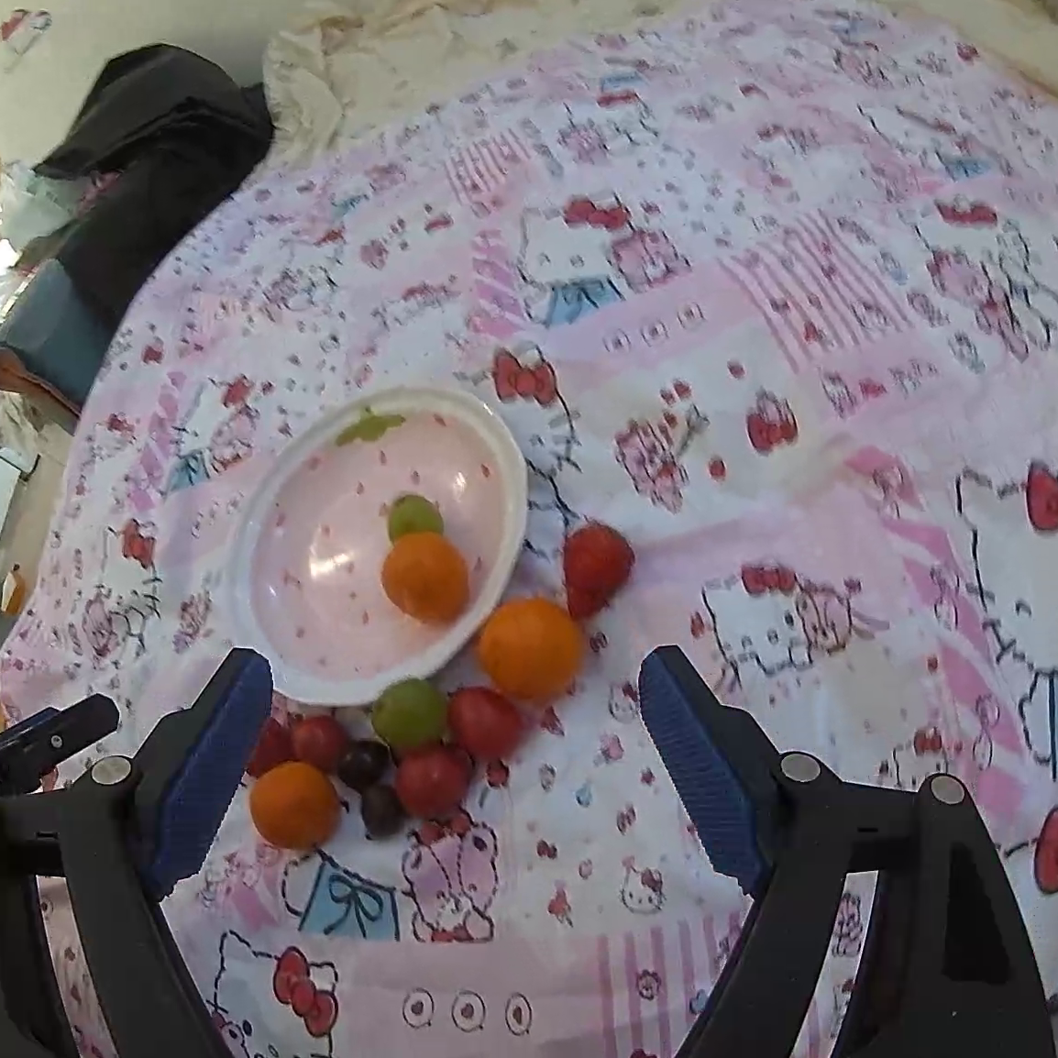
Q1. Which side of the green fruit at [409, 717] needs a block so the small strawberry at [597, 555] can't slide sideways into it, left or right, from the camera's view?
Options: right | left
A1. right

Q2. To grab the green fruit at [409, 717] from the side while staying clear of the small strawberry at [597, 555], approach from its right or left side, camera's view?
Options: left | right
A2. left

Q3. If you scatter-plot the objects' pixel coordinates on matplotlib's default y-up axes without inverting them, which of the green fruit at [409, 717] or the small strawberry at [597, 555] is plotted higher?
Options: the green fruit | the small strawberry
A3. the green fruit

